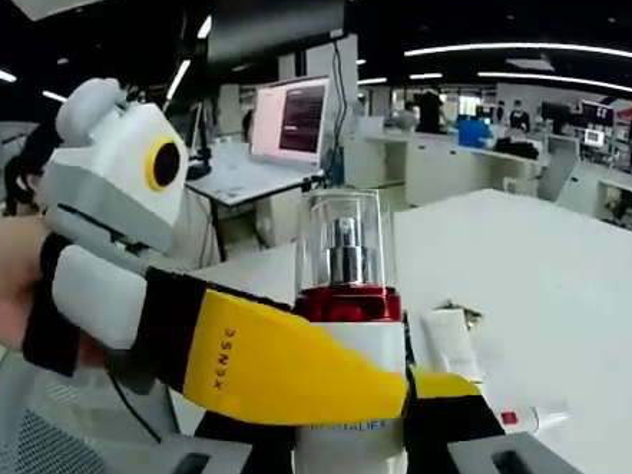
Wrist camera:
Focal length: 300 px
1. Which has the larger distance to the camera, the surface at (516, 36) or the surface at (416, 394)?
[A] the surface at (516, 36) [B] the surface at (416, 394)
A
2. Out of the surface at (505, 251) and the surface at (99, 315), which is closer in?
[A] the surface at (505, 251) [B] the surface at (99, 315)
B
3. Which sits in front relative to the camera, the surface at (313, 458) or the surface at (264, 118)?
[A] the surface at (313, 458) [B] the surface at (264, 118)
A
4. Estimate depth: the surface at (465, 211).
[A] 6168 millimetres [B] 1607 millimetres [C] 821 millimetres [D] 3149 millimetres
C
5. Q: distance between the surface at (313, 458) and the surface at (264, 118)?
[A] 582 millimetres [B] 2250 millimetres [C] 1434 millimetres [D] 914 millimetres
D
